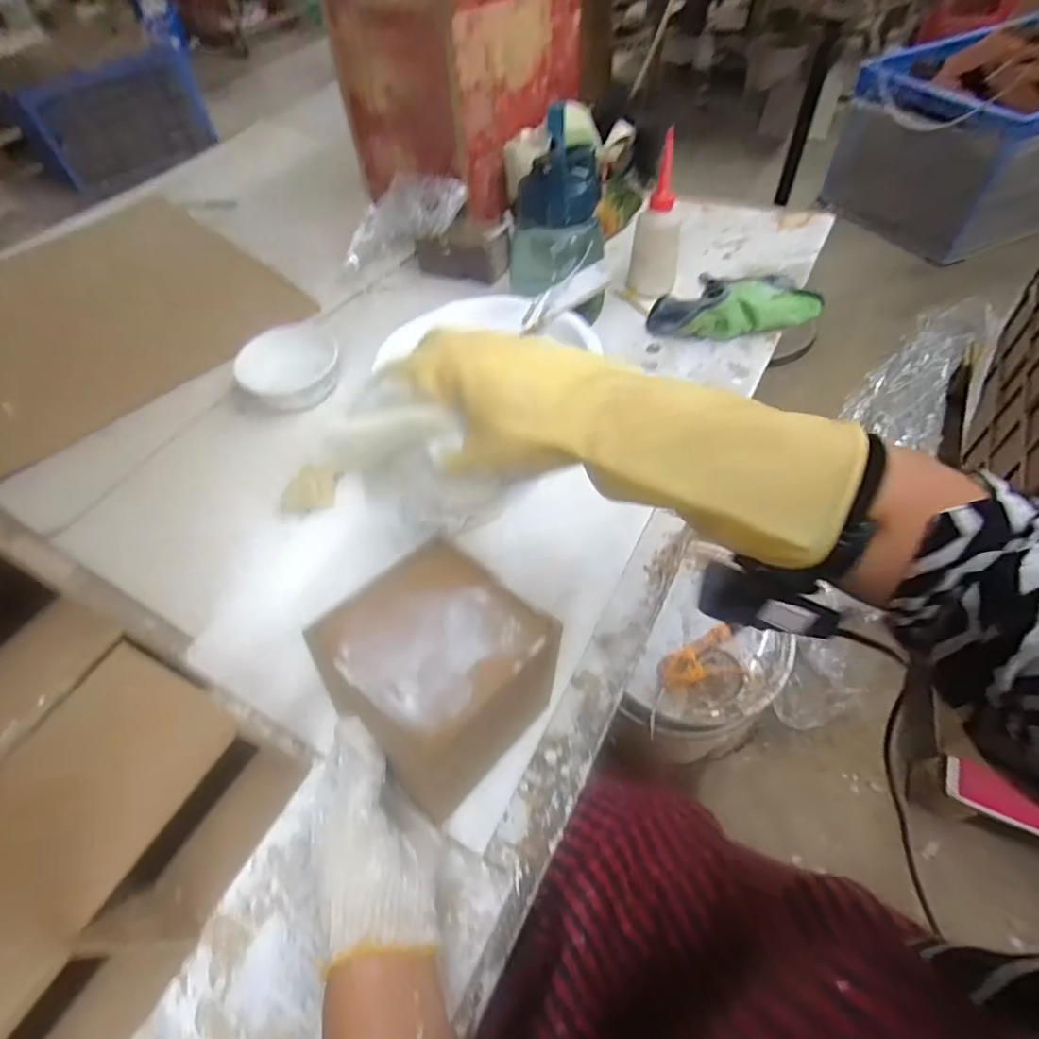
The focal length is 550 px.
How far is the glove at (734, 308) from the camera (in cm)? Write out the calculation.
Edges: (650, 308), (823, 308)
Real span ≈ 20.7 cm
Span in pixels = 823 − 650 = 173 px
Distance = focal length × real span / span in pixels = 550 × 20.7 / 173 = 65.8 cm
